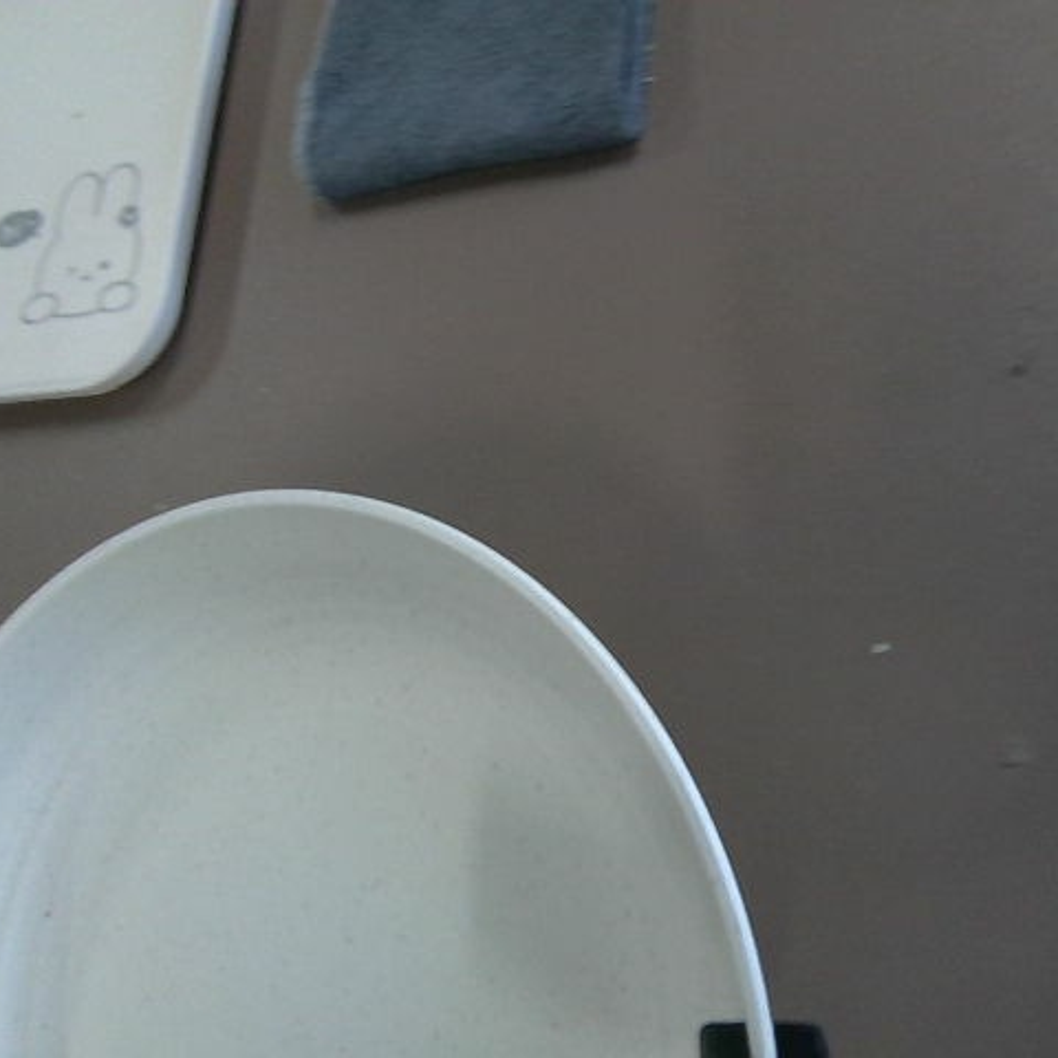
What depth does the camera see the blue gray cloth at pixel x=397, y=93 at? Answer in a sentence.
In camera coordinates, the blue gray cloth at pixel x=397, y=93 has a depth of 13.3 inches.
